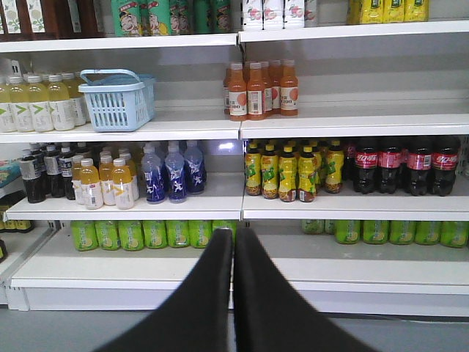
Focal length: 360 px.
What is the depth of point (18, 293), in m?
1.429
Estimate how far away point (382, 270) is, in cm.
132.5
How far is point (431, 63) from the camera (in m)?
1.370
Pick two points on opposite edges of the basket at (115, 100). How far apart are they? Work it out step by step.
Physical size ≈ 24.3 cm
Edge pixels: (86, 100), (153, 100)
Apparent size = 153 - 86 = 67 px
